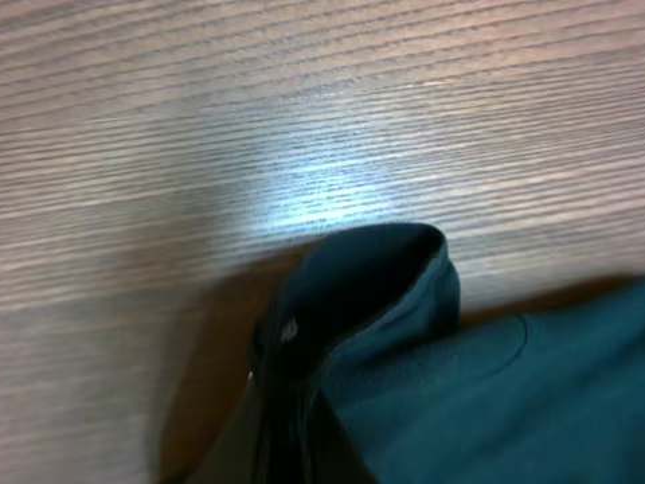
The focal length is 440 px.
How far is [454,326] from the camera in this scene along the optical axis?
0.721 feet

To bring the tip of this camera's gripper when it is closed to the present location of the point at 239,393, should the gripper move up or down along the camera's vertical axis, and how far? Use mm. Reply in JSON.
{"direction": "down", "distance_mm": 38}

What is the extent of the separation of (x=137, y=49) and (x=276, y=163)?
8.3cm

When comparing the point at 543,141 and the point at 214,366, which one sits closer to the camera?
the point at 214,366

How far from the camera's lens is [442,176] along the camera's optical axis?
0.726ft

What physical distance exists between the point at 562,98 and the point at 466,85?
0.171ft

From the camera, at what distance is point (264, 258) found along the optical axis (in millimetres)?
206

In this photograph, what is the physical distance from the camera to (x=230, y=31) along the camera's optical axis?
20.4cm

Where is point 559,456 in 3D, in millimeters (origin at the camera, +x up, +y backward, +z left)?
(-109, -230, -121)

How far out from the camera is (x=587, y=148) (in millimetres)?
235

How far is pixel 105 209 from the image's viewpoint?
194 millimetres

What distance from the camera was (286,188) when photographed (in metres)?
0.208

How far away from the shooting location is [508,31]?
22.8cm

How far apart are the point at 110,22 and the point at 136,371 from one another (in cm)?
16.2

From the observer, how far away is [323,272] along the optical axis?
0.199 m

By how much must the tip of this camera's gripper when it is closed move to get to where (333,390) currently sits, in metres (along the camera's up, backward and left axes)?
(-0.033, -0.103, -0.013)

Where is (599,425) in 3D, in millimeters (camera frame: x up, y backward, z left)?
(-94, -233, -142)

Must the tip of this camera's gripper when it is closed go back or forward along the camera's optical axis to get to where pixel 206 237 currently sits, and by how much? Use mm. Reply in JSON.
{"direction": "forward", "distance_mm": 107}

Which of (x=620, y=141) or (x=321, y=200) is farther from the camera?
(x=620, y=141)

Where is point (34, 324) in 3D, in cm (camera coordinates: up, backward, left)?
(-3.8, -18.8, 13.1)

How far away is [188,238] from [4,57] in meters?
0.117

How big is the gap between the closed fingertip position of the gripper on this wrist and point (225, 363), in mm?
117

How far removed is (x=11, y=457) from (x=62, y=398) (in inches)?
1.36

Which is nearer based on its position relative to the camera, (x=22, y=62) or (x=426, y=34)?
(x=22, y=62)

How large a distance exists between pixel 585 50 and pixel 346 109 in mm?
131
